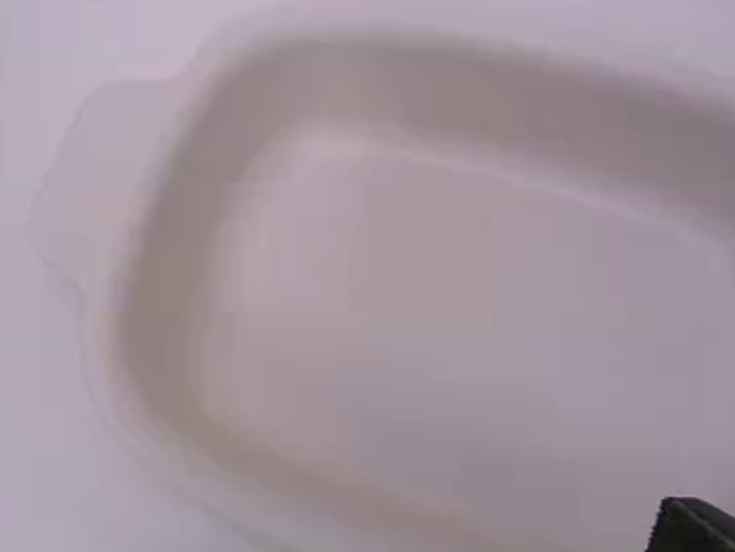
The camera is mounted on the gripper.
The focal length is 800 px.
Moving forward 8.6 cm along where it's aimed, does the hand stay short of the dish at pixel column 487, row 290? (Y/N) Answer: Y.
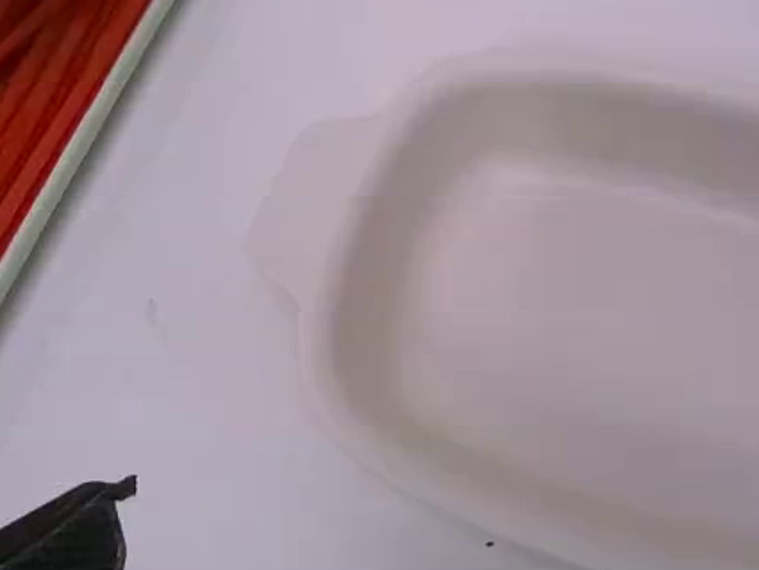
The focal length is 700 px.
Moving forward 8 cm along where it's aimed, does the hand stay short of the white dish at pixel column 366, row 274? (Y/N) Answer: Y.
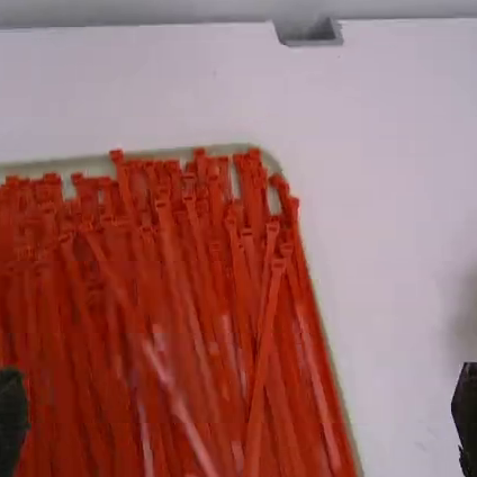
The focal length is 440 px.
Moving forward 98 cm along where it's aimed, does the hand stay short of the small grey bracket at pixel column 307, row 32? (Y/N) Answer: N.
